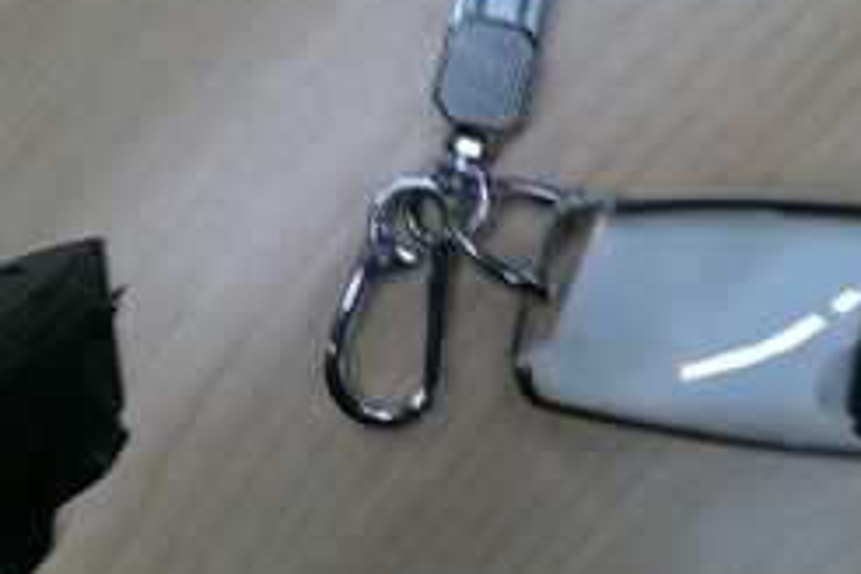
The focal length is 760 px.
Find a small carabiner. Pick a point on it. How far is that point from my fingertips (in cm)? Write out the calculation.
Where the fingertips would meet: at (474, 269), depth ≈ 11.2 cm
Small carabiner: at (386, 257), depth ≈ 13.6 cm
Forward = object depth - fingertip depth = 13.6 - 11.2 = 2.4 cm
Right of the fingertips ≈ -1.3 cm
Down from the fingertips ≈ -0.2 cm
Straight-line distance = √(forward² + right² + down²) = √(2.4² + (-1.3)² + (-0.2)²) = 2.7 cm
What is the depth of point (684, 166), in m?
0.131
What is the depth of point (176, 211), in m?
0.146
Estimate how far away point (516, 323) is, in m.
0.136
